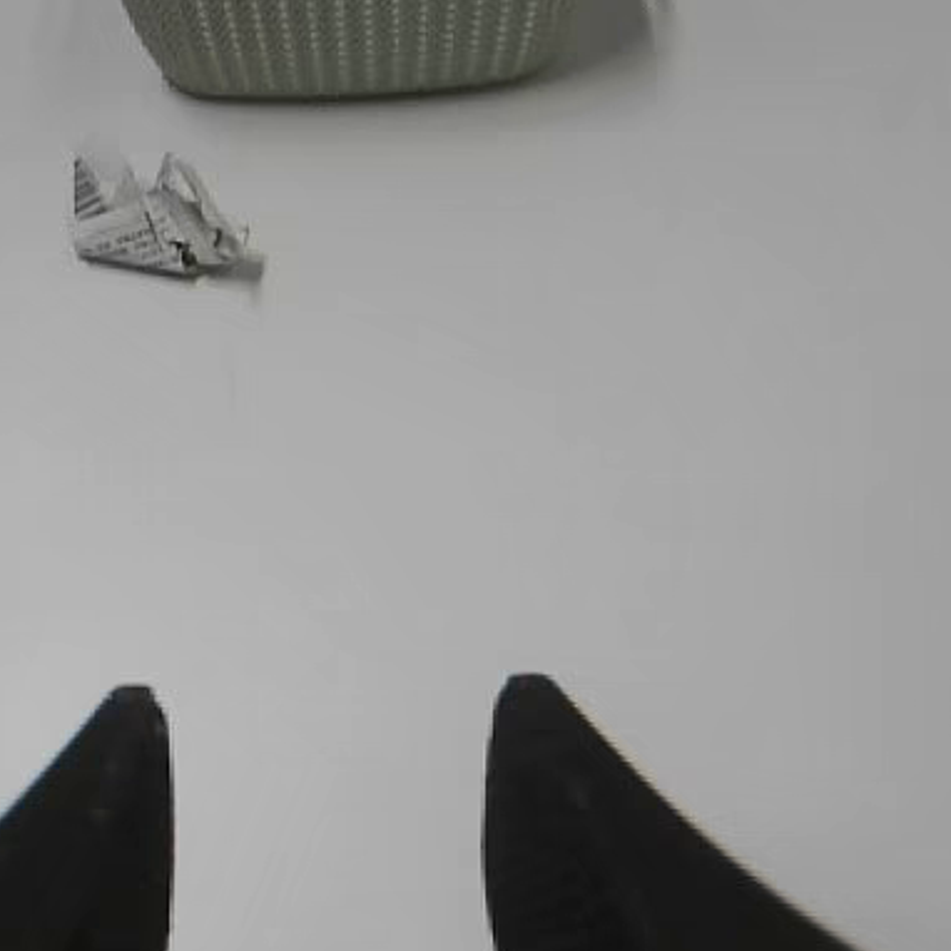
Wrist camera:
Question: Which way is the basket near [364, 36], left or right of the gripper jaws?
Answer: right

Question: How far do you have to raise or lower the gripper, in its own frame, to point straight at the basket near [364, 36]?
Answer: up by 5.0 cm

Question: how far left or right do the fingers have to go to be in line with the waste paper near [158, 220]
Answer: left by 5.8 cm

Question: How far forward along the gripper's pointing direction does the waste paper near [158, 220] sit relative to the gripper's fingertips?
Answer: 36.4 cm

